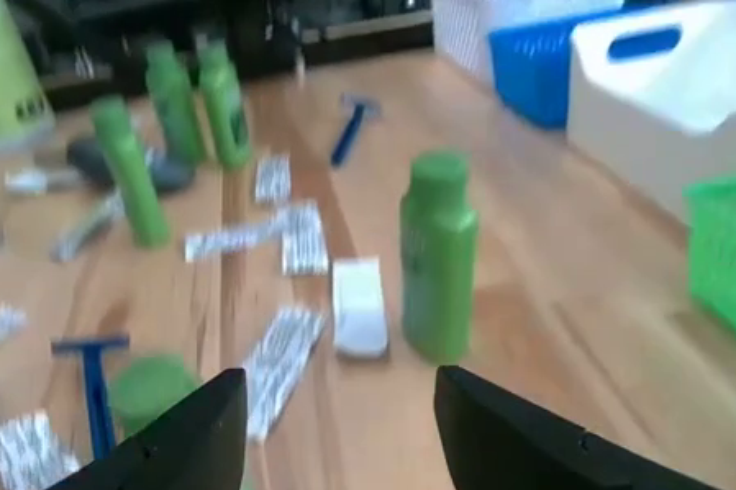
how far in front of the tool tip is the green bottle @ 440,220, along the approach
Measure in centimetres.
approximately 11.9 centimetres
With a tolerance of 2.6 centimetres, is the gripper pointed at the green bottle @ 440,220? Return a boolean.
false
